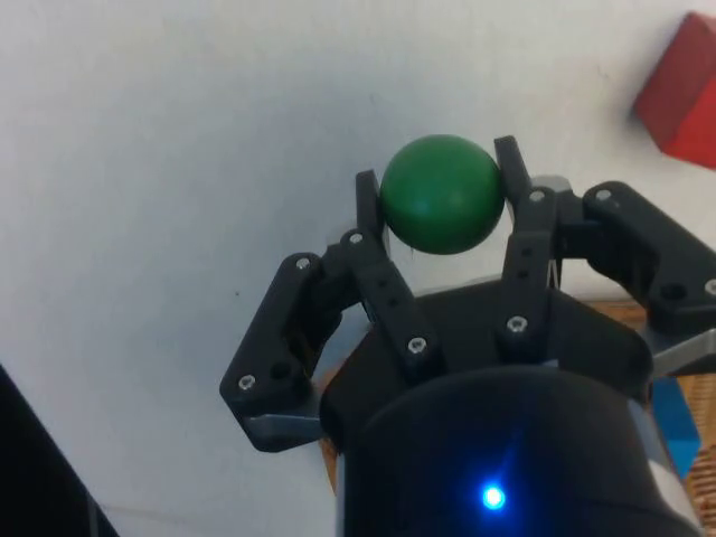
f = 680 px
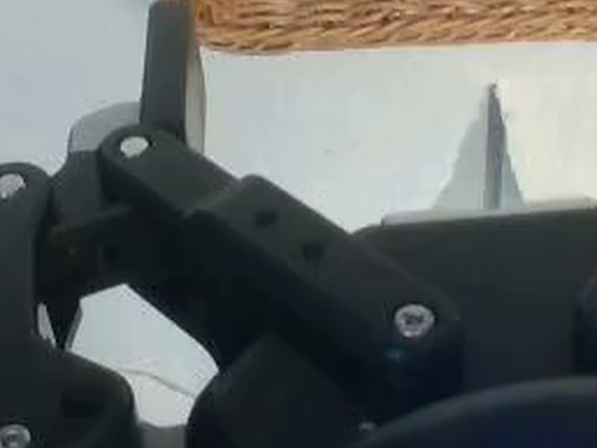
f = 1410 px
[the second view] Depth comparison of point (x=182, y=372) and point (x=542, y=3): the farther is point (x=182, y=372).
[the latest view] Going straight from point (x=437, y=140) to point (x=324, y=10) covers 13.6 centimetres.
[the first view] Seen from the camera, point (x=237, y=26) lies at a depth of 32.0 centimetres.
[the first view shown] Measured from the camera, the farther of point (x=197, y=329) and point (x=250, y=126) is point (x=197, y=329).
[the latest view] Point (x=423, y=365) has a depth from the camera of 13.2 centimetres.
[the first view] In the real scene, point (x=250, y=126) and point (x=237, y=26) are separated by 5.1 centimetres, point to point.
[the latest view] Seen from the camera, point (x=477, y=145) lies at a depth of 72.9 centimetres.
